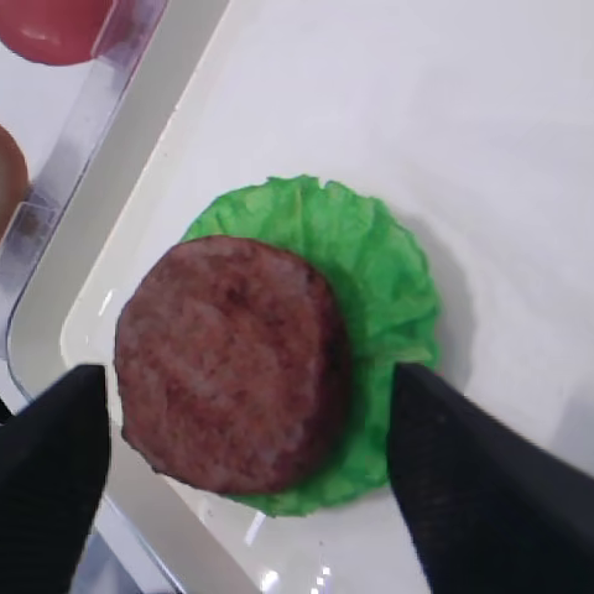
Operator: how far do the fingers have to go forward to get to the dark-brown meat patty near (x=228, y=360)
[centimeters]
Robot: 5.6 cm ahead.
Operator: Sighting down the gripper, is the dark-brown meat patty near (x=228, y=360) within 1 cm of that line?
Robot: no
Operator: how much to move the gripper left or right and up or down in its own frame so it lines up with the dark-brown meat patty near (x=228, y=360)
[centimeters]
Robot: Move 0.6 cm to the left and 2.2 cm down.
